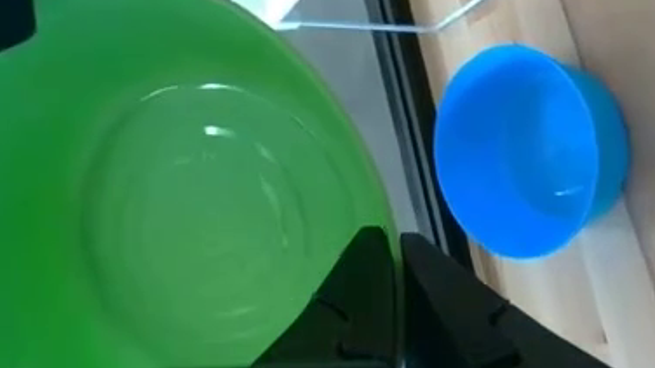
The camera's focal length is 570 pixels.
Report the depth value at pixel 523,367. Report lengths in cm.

6.0 cm

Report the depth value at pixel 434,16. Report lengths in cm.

41.4 cm

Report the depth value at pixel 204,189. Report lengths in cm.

14.1 cm

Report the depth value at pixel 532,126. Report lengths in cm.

34.5 cm

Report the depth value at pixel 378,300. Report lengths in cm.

7.7 cm

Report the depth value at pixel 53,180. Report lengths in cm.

14.4 cm

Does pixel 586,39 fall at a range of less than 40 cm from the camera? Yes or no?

yes

